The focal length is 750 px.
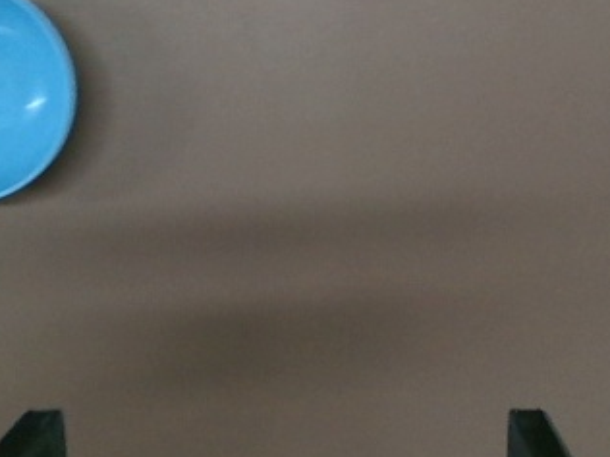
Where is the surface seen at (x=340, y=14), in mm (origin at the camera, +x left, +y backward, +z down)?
(-24, -487, -143)

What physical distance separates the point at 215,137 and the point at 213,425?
20.1cm

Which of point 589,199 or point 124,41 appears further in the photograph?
point 589,199

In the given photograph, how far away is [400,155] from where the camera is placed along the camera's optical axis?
0.51m

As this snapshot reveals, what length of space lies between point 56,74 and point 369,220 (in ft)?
0.74

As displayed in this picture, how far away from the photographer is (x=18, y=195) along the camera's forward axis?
502 millimetres

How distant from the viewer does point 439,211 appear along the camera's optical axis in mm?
518

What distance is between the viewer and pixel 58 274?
51.4 cm

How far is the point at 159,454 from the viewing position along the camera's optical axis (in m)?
0.54

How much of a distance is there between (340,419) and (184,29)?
11.44 inches

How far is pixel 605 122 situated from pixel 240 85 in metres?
0.26

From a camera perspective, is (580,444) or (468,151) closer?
(468,151)

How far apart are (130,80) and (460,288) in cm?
26.7

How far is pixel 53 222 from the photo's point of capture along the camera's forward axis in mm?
506

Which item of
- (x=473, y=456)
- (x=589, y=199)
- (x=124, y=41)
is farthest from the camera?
(x=473, y=456)

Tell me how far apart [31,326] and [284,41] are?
0.26m

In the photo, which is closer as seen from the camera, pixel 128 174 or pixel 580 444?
pixel 128 174

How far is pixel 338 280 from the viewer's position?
524mm

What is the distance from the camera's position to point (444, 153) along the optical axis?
20.08 inches

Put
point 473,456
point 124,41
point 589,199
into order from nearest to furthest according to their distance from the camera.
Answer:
point 124,41
point 589,199
point 473,456

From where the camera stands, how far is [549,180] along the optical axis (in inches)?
20.37

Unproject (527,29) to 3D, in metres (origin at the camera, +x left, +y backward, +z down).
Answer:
(-0.153, -0.495, -0.136)

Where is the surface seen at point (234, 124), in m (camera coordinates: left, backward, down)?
(0.047, -0.499, -0.070)
